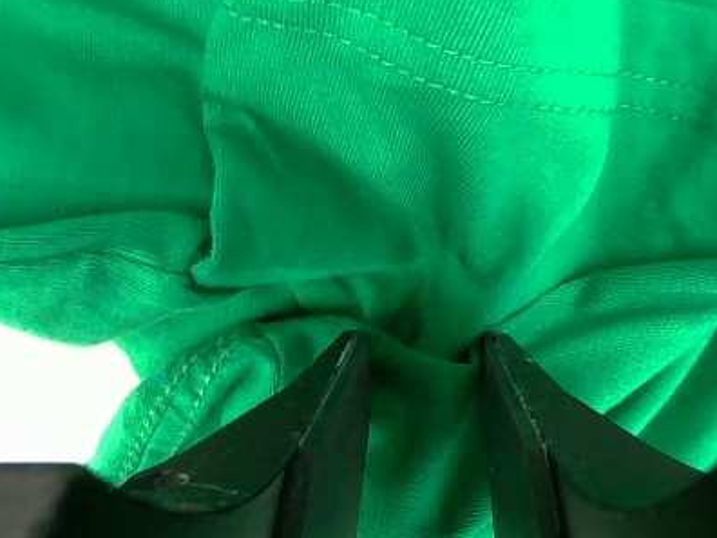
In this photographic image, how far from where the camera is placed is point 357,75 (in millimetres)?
130

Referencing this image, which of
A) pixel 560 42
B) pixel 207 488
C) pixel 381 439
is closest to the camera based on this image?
pixel 207 488

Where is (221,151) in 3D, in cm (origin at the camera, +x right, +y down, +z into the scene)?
(-2.6, -2.2, 13.8)

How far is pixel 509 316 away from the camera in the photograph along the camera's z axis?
0.152 metres

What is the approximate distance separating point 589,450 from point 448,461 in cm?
7.8

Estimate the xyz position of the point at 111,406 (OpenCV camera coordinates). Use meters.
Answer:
(-0.060, 0.033, 0.180)

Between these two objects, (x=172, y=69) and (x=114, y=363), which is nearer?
(x=172, y=69)

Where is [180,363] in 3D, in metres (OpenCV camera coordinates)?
(-0.037, 0.020, 0.154)

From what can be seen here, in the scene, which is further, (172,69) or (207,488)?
(172,69)

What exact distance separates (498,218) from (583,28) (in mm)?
40

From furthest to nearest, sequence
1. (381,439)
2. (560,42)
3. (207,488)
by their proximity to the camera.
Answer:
(381,439)
(560,42)
(207,488)

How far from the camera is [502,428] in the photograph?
0.349ft

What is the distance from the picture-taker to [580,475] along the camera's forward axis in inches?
2.78

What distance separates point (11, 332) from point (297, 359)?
7.0 centimetres

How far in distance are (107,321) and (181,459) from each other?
71 millimetres

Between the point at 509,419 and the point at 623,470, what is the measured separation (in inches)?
0.93

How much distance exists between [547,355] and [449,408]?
24 millimetres

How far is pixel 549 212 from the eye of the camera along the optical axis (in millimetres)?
141

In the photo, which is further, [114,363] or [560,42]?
[114,363]

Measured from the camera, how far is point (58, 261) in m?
0.144

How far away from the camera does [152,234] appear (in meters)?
0.144

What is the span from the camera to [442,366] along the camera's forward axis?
0.151 meters

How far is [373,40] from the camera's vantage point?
0.127 metres
